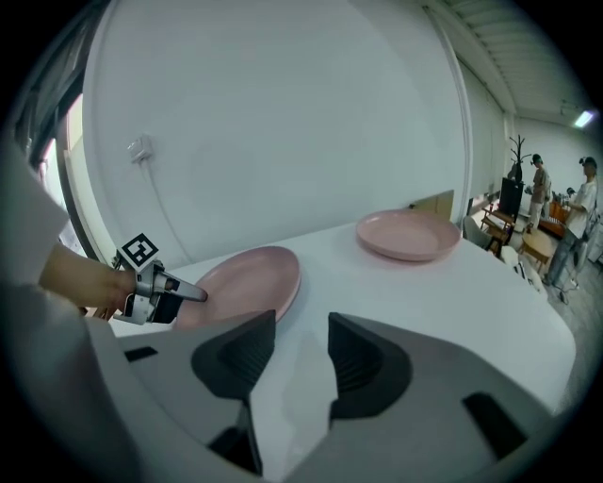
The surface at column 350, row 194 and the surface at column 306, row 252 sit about 34.9 cm from each other.
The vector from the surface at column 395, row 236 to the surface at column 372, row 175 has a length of 35.1 cm.
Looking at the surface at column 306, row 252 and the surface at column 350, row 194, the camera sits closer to the surface at column 306, row 252.
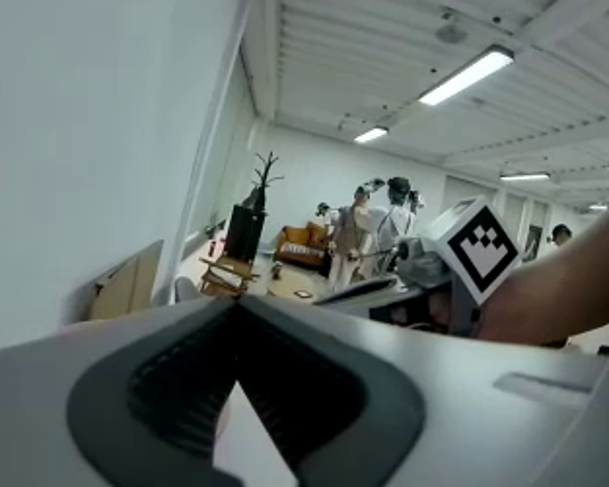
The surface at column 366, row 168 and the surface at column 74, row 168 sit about 537.8 cm from each other.
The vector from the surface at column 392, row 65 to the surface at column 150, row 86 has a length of 277.1 cm.
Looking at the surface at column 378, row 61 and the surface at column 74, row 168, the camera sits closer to the surface at column 74, row 168.
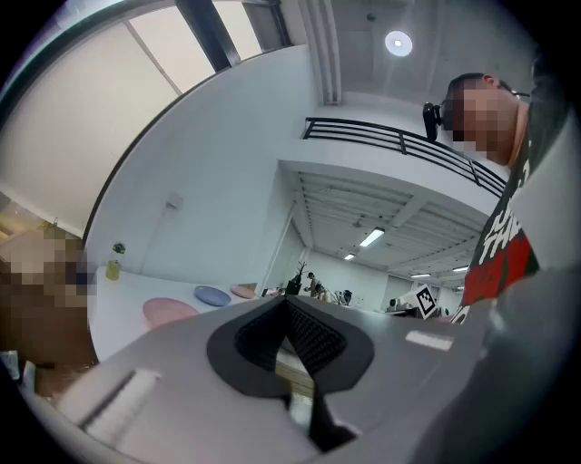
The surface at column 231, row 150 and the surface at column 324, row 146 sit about 120.9 cm from each other.
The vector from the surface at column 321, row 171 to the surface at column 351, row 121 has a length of 130.8 cm.
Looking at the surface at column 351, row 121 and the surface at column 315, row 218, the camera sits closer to the surface at column 351, row 121.
